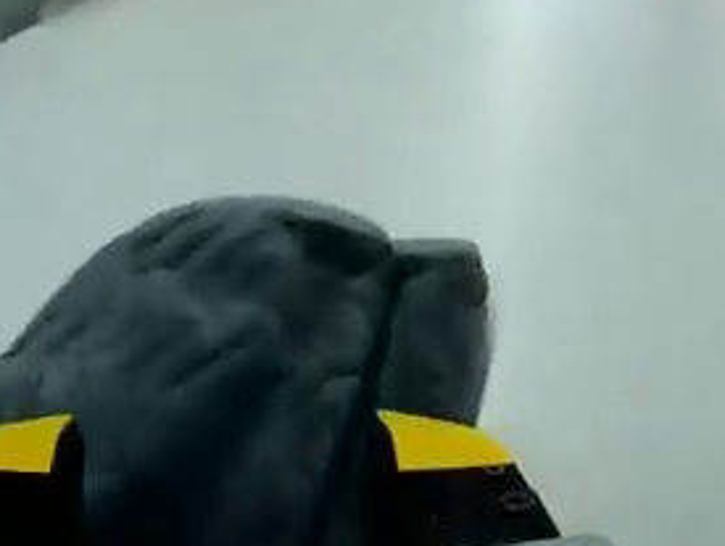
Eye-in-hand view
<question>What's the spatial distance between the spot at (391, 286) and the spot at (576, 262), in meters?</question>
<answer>Roughly 0.085 meters.</answer>
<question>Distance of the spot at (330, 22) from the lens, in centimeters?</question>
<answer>I'd say 50.3 centimeters.</answer>
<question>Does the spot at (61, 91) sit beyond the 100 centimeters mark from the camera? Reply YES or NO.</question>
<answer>NO</answer>
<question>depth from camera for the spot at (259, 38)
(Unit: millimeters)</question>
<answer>That's 501 millimeters.</answer>
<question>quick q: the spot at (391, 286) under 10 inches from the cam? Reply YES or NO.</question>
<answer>YES</answer>
